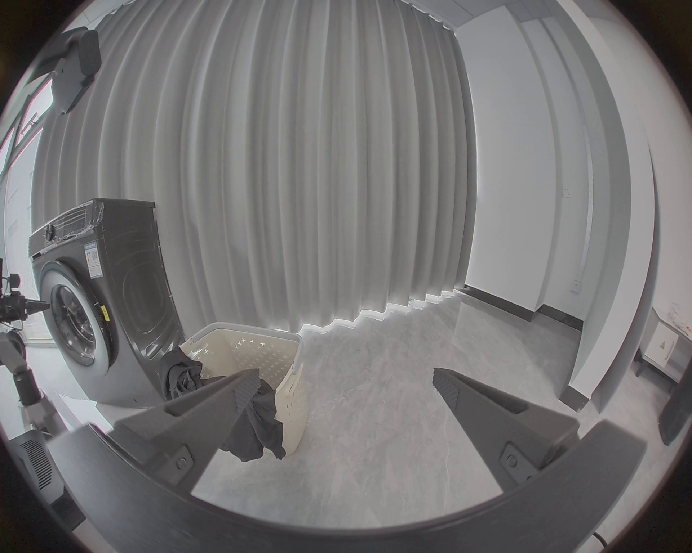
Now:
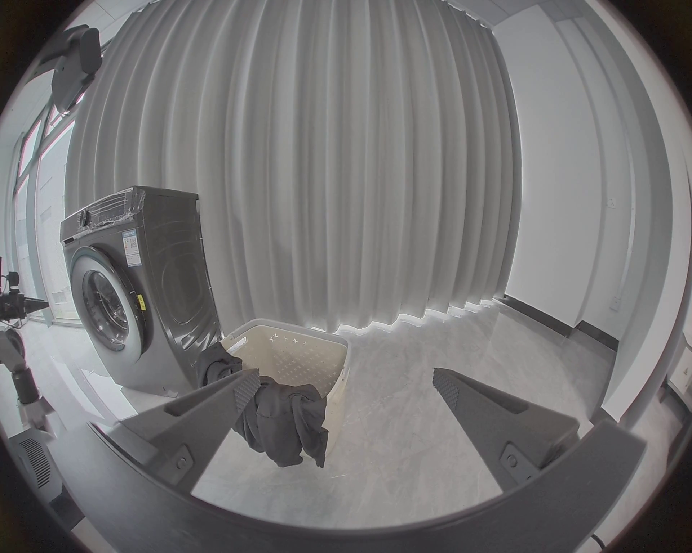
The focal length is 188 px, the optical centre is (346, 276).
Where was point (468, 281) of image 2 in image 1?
[427, 274]
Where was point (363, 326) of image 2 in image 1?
[325, 324]
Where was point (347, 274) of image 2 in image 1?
[305, 274]
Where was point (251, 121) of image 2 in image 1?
[206, 127]
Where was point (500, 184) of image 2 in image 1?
[455, 180]
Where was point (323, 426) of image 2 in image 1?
[276, 418]
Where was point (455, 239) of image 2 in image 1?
[410, 235]
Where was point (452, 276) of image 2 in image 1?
[410, 270]
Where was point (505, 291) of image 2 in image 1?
[465, 281]
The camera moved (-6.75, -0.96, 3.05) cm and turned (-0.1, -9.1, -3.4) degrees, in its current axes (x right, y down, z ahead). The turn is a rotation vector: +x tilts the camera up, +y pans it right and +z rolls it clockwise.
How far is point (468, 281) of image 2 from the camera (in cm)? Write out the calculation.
Same point in image 1: (427, 274)
Lens distortion: too large to triangulate
Estimated depth ≈ 124.3 cm
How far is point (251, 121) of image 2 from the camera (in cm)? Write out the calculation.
Same point in image 1: (206, 127)
Lens distortion: too large to triangulate
Estimated depth ≈ 65.8 cm
